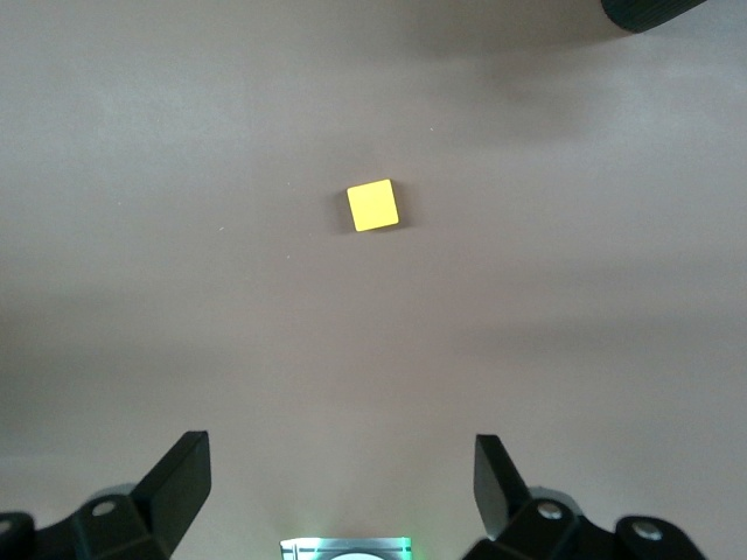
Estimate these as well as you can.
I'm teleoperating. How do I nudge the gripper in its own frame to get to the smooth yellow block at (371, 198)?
Right 0.4 in; up 4.4 in; forward 13.8 in
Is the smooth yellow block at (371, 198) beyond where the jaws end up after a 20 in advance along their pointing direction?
Nope
